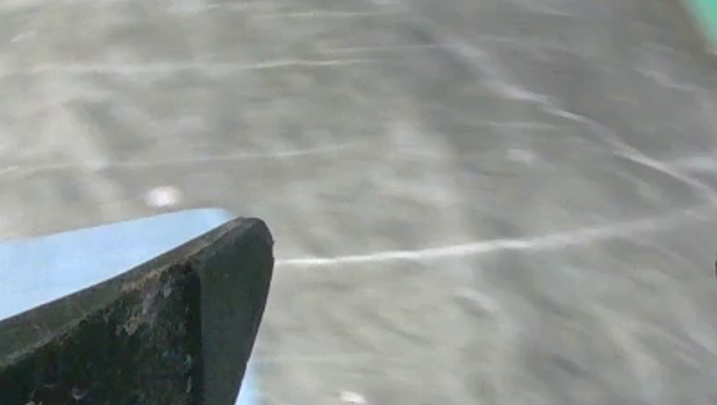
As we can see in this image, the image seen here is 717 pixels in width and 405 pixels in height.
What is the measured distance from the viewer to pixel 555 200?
29.8 centimetres

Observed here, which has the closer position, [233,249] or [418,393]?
[233,249]

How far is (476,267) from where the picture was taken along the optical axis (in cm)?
29.5

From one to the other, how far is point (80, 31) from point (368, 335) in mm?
152

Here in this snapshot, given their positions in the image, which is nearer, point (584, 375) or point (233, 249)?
point (233, 249)

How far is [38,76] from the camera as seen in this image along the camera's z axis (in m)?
0.303

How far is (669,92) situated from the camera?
0.303 metres

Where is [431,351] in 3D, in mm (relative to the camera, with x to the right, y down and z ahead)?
(27, 54, 291)

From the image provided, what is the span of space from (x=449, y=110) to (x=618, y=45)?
7.6 cm

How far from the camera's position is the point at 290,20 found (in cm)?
30.6

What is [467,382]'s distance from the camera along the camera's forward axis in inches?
11.41

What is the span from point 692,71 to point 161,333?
0.853 feet

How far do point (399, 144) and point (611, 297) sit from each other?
0.101 metres

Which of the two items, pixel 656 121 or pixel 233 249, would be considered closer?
pixel 233 249

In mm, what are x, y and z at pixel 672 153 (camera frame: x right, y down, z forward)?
(127, -19, 300)

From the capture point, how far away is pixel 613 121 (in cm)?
30.2

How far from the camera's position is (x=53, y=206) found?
298 millimetres

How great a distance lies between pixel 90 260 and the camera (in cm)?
29.5

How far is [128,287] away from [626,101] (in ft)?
0.781

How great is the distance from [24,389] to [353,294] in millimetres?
209

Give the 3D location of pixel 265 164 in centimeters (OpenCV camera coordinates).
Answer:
(-3.2, -1.4, 30.0)
